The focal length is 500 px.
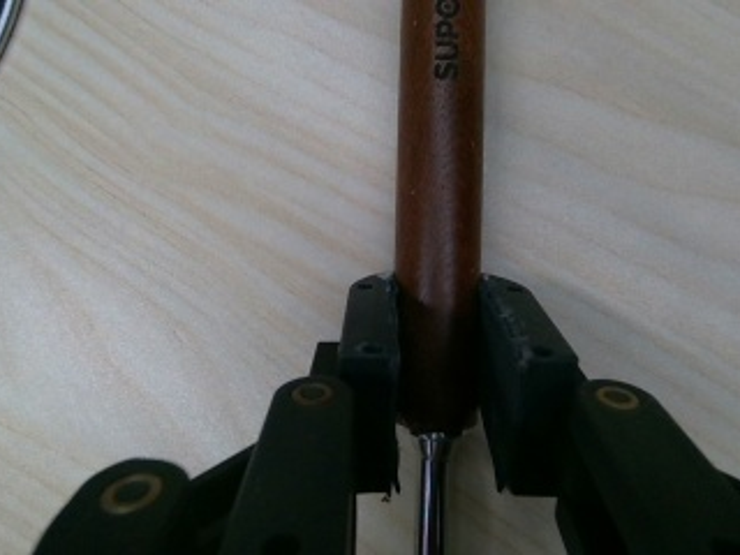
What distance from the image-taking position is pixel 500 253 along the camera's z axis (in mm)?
110

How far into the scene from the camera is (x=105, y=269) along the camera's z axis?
0.12 m

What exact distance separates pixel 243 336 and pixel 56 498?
0.06 meters

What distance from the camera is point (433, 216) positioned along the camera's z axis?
8.4 centimetres

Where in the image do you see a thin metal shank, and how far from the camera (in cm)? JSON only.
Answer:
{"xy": [428, 491], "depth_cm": 8.2}

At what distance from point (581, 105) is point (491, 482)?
0.280 feet

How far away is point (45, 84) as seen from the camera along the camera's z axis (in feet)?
0.40

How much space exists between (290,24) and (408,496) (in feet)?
0.36

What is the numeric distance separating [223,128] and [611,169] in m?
0.09

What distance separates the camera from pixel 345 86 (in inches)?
4.55

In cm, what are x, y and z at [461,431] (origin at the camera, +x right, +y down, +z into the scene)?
(1.5, 2.6, 8.4)

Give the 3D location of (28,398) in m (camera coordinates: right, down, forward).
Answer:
(-0.079, 0.028, 0.118)

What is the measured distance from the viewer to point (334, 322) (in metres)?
0.11

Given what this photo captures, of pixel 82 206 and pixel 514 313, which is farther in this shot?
pixel 82 206

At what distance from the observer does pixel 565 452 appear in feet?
0.22

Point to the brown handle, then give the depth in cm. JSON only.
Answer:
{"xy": [440, 206], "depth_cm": 8.3}

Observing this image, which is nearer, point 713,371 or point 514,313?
point 514,313

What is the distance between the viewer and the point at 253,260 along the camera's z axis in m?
0.12
